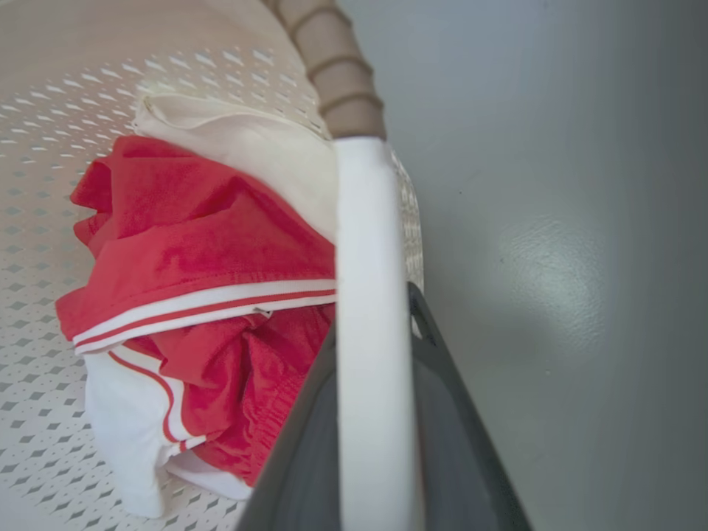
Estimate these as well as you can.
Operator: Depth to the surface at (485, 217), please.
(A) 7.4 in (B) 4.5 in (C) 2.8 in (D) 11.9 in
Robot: A
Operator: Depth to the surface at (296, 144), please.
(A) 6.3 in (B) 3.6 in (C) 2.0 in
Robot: A
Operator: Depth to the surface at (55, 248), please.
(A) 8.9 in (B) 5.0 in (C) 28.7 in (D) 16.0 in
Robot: A
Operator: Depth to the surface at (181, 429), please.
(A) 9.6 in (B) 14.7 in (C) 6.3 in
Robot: C
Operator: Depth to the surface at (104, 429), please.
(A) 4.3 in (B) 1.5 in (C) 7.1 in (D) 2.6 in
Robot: C
